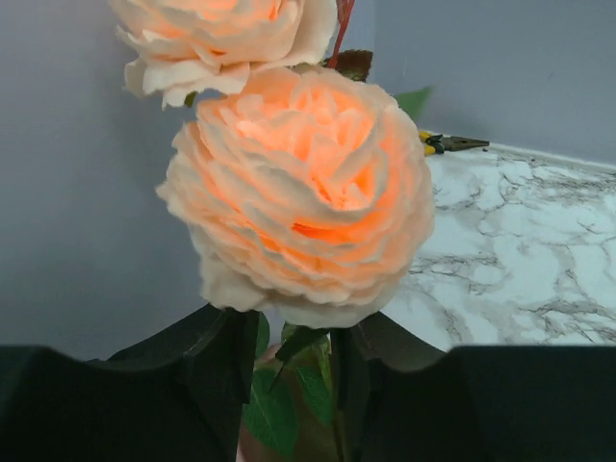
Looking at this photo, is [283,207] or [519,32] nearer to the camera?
[283,207]

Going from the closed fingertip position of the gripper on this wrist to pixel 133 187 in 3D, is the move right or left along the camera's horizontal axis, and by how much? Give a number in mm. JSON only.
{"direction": "left", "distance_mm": 73}

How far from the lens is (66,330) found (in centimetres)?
15.6

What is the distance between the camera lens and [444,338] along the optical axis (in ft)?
1.517

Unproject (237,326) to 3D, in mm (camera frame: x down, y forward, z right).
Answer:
(26, 107, -21)

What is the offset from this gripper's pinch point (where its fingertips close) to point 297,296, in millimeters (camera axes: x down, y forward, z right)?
(-4, -58, 4)

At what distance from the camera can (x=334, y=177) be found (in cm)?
8.6

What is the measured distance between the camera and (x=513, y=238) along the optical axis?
1.633ft

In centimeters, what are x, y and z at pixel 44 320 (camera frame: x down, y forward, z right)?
(3.3, 14.5, -10.3)

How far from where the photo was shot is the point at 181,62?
0.087 meters

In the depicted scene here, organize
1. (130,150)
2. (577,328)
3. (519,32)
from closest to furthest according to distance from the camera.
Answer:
(130,150) → (519,32) → (577,328)

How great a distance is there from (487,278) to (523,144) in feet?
0.709

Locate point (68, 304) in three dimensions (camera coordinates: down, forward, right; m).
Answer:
(0.028, 0.153, -0.099)

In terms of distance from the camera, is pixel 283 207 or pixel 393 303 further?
pixel 393 303

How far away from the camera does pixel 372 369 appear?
6.2 centimetres

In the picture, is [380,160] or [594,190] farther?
[594,190]

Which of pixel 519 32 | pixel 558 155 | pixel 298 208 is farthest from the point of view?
pixel 558 155

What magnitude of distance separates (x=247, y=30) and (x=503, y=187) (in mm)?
530

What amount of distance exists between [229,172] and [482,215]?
1.647ft

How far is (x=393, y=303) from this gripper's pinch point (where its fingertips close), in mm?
364

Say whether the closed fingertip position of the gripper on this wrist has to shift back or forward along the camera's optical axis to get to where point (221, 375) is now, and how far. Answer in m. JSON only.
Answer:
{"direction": "back", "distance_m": 0.060}

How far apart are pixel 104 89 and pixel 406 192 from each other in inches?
4.78

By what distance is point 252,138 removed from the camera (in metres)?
0.085

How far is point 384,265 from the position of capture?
92mm

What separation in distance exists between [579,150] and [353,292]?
581 millimetres

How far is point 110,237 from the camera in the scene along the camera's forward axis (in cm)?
16.3

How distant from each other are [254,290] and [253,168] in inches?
1.14
